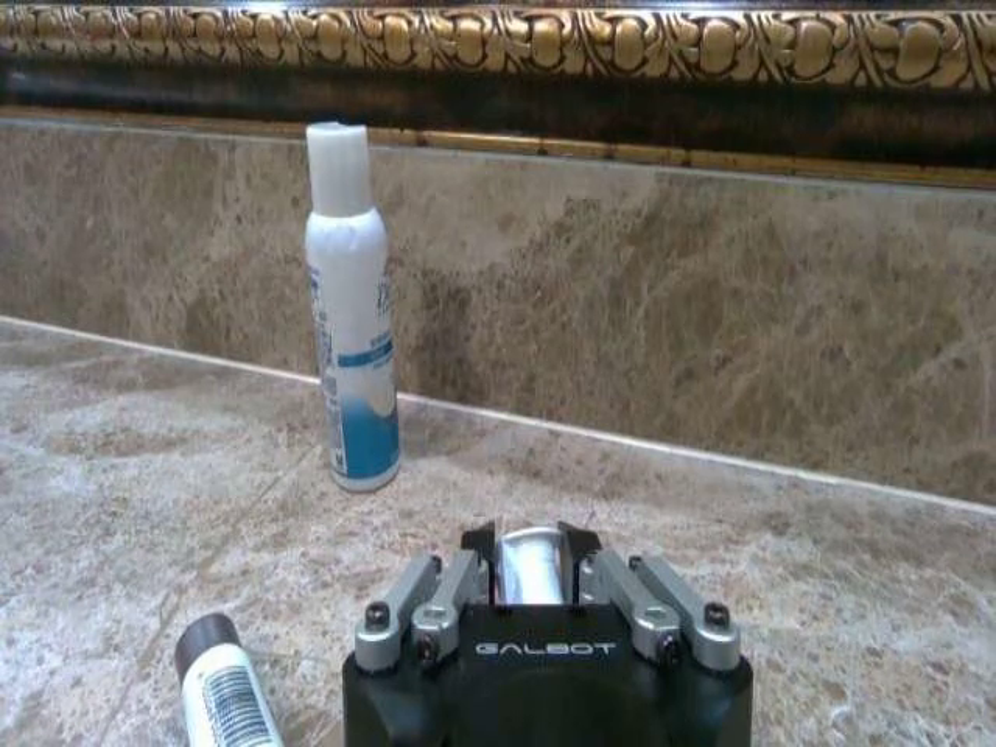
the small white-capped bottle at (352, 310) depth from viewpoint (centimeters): 24.1
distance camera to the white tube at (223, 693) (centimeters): 16.6
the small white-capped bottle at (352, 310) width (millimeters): 36
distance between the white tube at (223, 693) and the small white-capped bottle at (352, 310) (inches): 5.1
